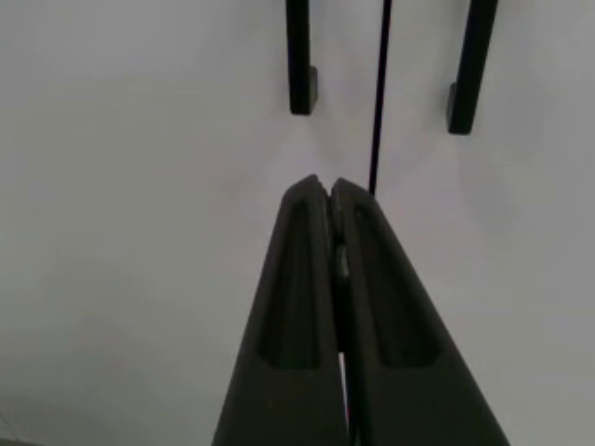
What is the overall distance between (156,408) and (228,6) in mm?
398

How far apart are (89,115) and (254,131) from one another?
102 mm

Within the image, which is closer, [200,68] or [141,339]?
[200,68]

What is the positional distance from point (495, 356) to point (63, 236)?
0.325 m

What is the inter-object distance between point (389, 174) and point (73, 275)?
26.0 cm

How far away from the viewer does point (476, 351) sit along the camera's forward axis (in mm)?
406

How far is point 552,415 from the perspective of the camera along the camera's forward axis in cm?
43.8

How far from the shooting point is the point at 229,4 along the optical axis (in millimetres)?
273

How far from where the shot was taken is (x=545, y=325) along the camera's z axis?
0.379 m

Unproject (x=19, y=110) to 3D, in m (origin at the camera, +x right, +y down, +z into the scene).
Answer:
(-0.172, -0.069, 0.337)

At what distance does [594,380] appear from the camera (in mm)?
405

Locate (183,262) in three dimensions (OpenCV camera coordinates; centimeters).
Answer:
(-8.3, 2.9, 39.9)

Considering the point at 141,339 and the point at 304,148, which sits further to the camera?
the point at 141,339

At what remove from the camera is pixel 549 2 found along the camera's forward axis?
9.88 inches

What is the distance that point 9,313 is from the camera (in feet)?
1.576

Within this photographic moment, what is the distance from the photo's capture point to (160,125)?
327 mm

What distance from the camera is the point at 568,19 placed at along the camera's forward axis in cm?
25.4

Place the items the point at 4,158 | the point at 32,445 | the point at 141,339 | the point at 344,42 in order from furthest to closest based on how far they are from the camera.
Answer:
the point at 32,445
the point at 141,339
the point at 4,158
the point at 344,42

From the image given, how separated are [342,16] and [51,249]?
28.1 cm

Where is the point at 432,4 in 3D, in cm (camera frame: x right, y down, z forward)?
(6.2, -10.2, 26.0)

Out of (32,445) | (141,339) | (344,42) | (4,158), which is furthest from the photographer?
(32,445)

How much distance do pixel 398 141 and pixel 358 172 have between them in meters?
0.031

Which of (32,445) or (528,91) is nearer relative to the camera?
(528,91)
